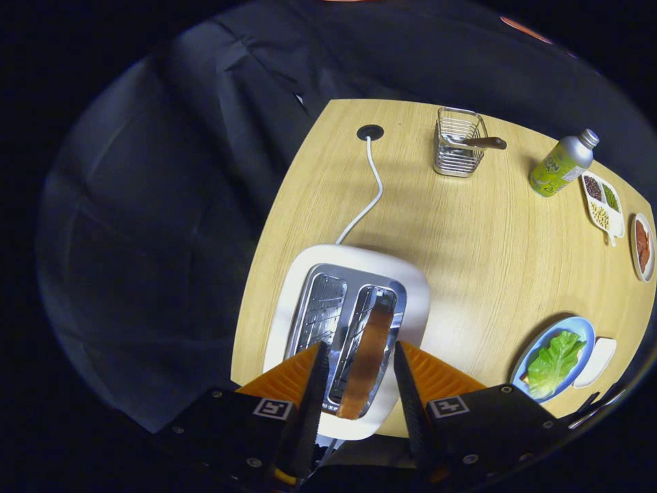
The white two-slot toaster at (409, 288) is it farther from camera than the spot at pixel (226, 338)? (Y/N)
N.
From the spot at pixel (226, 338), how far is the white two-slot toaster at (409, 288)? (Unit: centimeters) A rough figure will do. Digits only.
73
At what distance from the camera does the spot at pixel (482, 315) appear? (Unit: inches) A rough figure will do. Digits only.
11
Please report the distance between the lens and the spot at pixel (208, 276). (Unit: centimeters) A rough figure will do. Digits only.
62
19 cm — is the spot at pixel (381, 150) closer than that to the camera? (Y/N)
N.
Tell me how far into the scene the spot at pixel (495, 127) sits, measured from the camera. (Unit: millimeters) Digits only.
327
